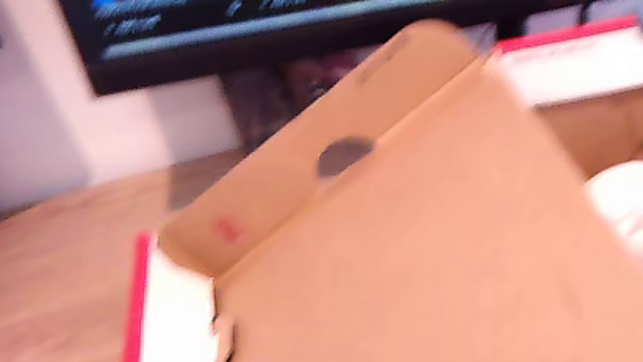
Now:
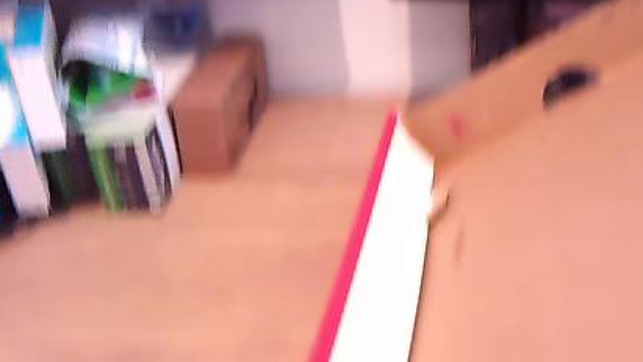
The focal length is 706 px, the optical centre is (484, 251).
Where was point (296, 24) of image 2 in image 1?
[0, 128]
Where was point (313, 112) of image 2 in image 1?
[53, 228]
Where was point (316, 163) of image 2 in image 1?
[67, 309]
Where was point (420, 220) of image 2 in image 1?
out of view
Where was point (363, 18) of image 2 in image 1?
[84, 101]
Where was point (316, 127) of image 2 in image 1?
[60, 251]
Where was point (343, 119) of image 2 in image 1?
[93, 231]
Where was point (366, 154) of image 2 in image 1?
[129, 277]
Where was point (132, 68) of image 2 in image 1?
out of view
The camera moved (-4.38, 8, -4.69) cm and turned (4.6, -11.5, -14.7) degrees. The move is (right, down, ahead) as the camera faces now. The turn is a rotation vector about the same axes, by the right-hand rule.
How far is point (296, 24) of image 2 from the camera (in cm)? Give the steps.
In image 1: (0, 128)
Lens distortion: small
Corrected for the turn = (0, 128) rotated by (-4.6, 11.5, 14.7) degrees = (223, 107)
Parallax in y = 107 - 24 = 83 px
Pixels from centre = 107 - 251 = -144 px
Depth = (focal length * move down - pixels from centre * move ahead) / parallax = (706 * 8 - (-144) * (-4.69)) / 83 = (5648 - 675.36) / 83 = 4972.64 / 83 = 59.9 cm
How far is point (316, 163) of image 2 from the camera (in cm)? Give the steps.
In image 1: (67, 309)
Lens distortion: small
Corrected for the turn = (67, 309) rotated by (-4.6, 11.5, 14.7) degrees = (230, 276)
Parallax in y = 276 - 163 = 113 px
Pixels from centre = 276 - 251 = 25 px
Depth = (focal length * move down - pixels from centre * move ahead) / parallax = (706 * 8 - 25 * (-4.69)) / 113 = (5648 - (-117.25)) / 113 = 5765.25 / 113 = 51.0 cm
